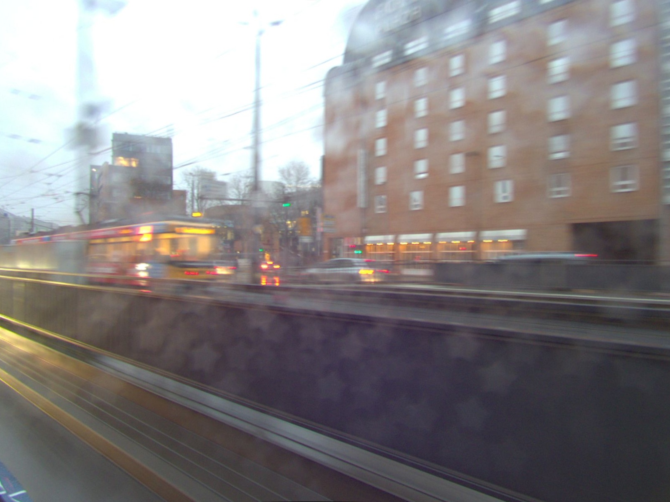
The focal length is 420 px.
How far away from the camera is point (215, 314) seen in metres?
10.7

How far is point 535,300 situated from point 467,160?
27.3m

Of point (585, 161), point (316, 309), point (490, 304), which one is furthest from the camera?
point (585, 161)

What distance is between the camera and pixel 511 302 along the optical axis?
10.9 metres

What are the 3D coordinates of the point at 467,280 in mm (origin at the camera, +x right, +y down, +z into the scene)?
(4719, 1029, 15195)

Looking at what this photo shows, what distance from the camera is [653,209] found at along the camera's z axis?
27704 mm

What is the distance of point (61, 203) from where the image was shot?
2909 cm

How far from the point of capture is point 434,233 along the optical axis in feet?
123

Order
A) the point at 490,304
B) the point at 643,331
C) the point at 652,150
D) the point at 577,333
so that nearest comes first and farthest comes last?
the point at 577,333, the point at 643,331, the point at 490,304, the point at 652,150

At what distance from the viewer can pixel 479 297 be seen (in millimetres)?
11402

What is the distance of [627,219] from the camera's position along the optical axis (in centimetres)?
2851

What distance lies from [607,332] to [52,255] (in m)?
29.5

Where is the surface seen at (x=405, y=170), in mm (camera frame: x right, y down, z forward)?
(6568, -7289, 39459)

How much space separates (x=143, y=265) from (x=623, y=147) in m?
30.5

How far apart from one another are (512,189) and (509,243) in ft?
13.6

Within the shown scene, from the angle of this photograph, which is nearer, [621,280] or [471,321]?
[471,321]

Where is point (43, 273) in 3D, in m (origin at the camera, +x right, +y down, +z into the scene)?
(-19.51, 1.45, 27.07)

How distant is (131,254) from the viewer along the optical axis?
18700 millimetres

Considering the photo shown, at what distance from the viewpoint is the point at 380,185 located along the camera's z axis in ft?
136

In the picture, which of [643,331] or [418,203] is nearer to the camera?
[643,331]

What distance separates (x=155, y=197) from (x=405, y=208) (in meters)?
48.7

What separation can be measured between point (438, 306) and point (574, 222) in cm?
2340

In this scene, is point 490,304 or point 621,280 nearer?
point 490,304
